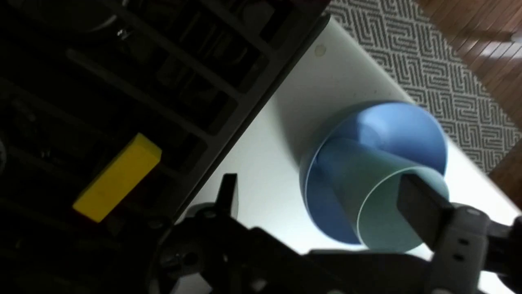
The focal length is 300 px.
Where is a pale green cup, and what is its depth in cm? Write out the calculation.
Position in the image: (350, 171)
Opposite edges: (360, 241), (390, 154)
Span in the image = √((390 − 360)² + (241 − 154)²) = 92 px
Actual span ≈ 8.2 cm
Distance = focal length × actual span ÷ span in the image = 300 × 8.2 ÷ 92 = 26.7 cm
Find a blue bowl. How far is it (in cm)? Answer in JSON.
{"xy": [416, 130], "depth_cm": 32.9}
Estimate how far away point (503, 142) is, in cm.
161.3
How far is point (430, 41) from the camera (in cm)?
132.4
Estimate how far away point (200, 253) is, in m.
0.115
